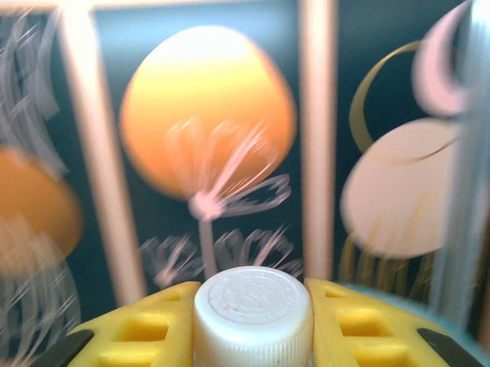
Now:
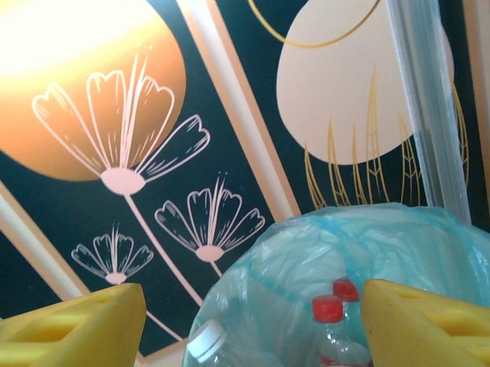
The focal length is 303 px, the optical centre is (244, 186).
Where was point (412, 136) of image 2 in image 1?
[433, 252]
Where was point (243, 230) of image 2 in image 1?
hidden
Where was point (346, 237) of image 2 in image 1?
hidden
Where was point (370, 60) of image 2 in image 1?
[425, 184]
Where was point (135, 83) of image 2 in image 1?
[249, 141]
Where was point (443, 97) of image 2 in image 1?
[472, 232]
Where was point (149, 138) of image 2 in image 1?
[241, 183]
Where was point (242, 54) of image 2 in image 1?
[334, 148]
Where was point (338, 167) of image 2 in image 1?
[371, 254]
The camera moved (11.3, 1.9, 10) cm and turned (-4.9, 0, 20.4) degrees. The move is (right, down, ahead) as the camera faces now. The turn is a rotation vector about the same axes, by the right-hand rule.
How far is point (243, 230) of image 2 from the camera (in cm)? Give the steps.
In image 1: hidden, so can't triangulate
Depth by eye ~ 47.5 cm
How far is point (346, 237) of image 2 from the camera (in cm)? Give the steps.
In image 1: hidden, so can't triangulate
Depth by eye ~ 33.5 cm
